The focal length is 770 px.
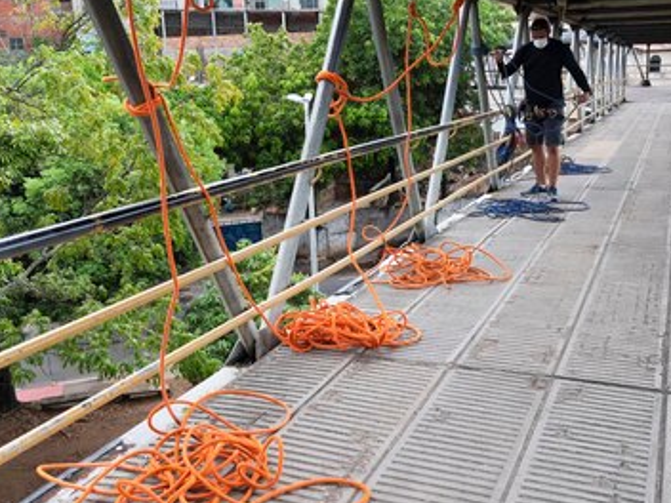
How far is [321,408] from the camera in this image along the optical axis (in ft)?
11.0

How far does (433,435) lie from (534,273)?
8.62 ft

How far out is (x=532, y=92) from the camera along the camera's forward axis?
7.20 metres

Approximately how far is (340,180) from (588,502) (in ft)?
82.3

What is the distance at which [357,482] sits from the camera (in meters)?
2.70

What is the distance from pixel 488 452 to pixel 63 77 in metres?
8.87

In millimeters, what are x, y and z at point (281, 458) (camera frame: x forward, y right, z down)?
(2811, -196, 744)

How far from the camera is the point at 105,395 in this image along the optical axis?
2.79 metres

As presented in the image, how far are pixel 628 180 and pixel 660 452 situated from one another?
7.64 meters

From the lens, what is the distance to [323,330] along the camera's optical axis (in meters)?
4.12

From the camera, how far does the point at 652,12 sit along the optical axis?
569 inches

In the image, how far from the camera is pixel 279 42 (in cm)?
2418

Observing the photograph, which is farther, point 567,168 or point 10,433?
point 10,433

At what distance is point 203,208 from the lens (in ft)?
11.3

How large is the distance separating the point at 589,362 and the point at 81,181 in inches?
448

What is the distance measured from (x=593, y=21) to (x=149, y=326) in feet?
37.0

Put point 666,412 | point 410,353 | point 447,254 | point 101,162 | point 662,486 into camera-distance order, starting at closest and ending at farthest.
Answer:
1. point 662,486
2. point 666,412
3. point 410,353
4. point 447,254
5. point 101,162

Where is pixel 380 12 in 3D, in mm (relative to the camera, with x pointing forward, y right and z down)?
(5691, 338, -1807)

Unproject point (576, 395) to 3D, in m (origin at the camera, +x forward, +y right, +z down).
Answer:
(3.40, 1.06, 0.63)

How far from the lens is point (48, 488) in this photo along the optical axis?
9.08 ft

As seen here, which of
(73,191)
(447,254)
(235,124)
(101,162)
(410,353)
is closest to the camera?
(410,353)

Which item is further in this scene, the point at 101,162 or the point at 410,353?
the point at 101,162

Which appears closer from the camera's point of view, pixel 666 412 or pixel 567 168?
pixel 666 412
